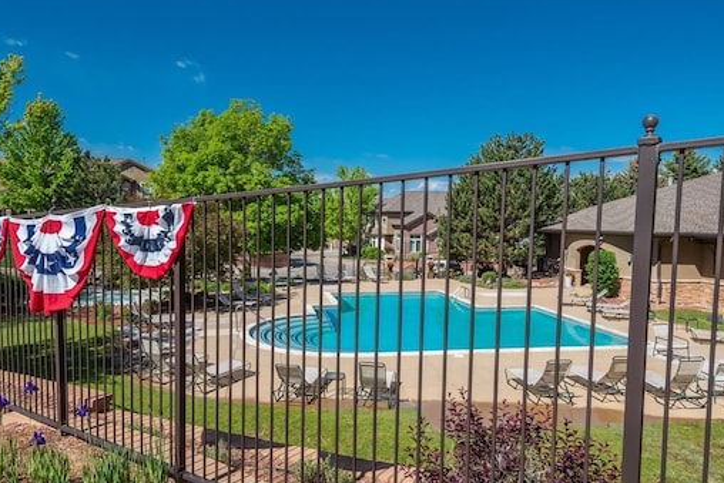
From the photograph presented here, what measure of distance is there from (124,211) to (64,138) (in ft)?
85.1

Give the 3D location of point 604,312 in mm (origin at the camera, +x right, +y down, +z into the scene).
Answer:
(7853, 2333, 16418)

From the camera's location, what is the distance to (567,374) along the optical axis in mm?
9097

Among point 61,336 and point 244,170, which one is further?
point 244,170

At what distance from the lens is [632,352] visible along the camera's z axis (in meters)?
1.98

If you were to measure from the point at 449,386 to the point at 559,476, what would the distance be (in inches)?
252

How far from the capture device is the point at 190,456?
4.26m

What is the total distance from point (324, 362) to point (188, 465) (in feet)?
21.8

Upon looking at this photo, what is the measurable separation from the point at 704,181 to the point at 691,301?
4.47 m

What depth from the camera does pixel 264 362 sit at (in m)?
10.7

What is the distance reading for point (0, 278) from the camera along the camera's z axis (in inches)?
198

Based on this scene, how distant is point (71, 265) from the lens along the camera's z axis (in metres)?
4.28

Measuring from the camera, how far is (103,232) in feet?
14.0

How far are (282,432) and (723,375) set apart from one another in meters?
7.52

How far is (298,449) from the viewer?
4748 mm

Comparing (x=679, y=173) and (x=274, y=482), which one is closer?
(x=679, y=173)

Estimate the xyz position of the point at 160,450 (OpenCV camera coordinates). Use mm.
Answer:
(-1489, 1545, 3551)

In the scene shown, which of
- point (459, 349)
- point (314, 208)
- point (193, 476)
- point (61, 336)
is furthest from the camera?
point (314, 208)

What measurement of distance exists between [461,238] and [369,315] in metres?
8.88

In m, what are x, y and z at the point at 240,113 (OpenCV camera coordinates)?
(-5.75, -6.00, 23.51)

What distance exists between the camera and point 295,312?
58.3 feet

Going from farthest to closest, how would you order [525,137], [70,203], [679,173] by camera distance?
[70,203] > [525,137] > [679,173]

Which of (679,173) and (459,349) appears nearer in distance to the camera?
(679,173)
